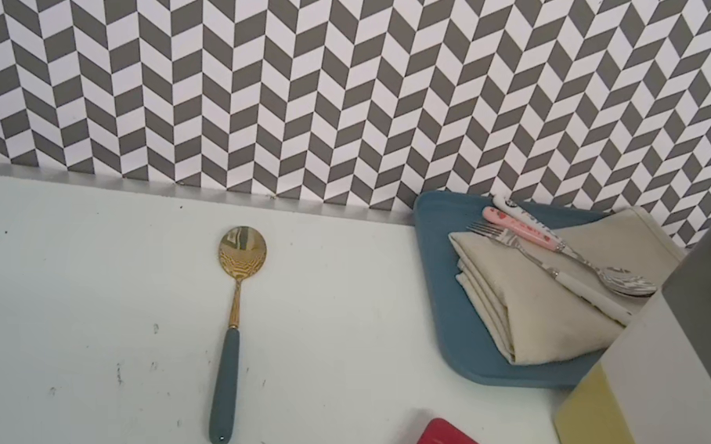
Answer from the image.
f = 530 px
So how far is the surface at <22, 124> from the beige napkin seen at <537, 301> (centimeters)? 49.2 cm
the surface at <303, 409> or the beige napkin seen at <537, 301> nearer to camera The surface at <303, 409>
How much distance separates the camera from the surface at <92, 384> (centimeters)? 36.5 cm
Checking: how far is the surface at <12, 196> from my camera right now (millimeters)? 470 mm
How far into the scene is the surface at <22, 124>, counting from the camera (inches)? 18.6 in
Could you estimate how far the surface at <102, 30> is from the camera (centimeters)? 42.7 cm
